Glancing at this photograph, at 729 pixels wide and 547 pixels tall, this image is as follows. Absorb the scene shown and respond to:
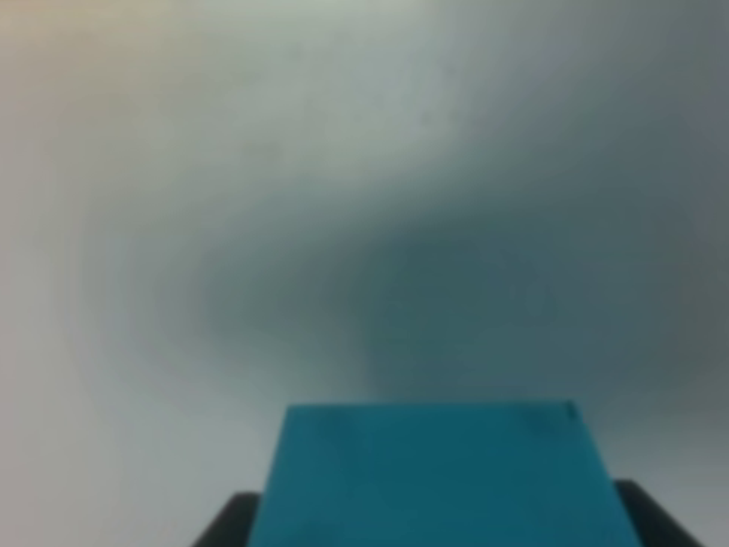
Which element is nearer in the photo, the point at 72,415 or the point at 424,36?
the point at 424,36

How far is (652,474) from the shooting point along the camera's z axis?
0.531 ft

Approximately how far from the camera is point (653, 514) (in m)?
0.11

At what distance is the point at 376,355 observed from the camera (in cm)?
16.6

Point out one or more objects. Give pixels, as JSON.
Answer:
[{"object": "sky-blue cube", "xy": [445, 526]}]

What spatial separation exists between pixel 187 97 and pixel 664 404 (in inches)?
3.90

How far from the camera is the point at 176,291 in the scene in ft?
0.56

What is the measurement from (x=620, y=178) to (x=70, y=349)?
0.350 feet

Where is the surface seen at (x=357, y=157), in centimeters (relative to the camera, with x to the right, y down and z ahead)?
(-0.1, -2.0, 15.7)

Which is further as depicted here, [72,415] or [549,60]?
[72,415]

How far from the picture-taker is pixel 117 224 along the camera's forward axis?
169 mm

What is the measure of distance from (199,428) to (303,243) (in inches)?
1.68

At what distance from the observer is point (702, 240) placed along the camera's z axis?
0.490 feet

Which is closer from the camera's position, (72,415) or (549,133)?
(549,133)

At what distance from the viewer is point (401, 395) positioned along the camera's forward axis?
16.7cm

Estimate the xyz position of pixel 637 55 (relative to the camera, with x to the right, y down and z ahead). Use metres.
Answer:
(0.043, -0.034, 0.144)

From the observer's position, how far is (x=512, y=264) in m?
0.16

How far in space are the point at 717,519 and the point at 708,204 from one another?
2.28 inches
